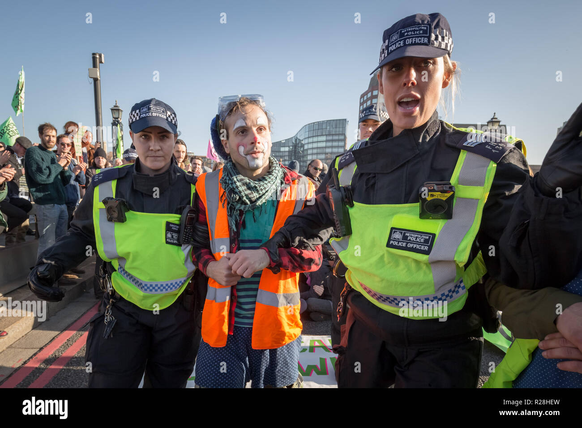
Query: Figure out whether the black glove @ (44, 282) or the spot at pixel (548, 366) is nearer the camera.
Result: The spot at pixel (548, 366)
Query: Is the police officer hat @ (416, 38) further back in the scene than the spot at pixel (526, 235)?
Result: Yes
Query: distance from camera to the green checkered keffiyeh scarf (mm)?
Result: 1327 mm
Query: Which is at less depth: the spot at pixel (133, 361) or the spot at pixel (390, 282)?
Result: The spot at pixel (390, 282)
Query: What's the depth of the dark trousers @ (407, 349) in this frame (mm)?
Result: 1014 mm
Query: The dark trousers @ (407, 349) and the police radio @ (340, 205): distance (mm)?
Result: 446 mm
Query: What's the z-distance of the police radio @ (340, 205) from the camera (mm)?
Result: 1127 mm
